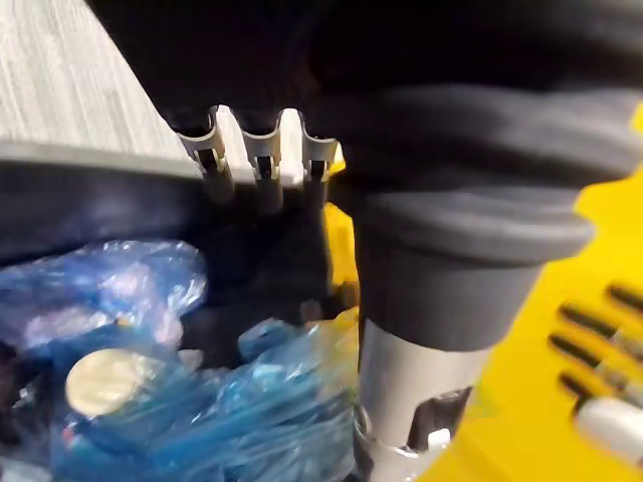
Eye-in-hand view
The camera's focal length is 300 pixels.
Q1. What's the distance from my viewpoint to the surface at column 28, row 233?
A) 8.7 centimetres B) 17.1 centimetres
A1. B

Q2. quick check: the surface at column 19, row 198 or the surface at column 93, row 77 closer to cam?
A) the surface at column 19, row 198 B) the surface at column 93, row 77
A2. A

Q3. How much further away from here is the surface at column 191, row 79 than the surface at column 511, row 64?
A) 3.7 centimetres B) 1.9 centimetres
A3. A

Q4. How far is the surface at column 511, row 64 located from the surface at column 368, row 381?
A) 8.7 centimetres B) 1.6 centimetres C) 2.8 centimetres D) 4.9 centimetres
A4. A

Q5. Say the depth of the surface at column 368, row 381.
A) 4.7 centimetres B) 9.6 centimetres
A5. B

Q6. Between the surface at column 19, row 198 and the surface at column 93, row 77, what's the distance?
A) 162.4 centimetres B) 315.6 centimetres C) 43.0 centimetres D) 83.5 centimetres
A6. C

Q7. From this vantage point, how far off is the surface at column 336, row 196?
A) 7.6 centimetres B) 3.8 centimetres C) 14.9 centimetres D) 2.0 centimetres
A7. A

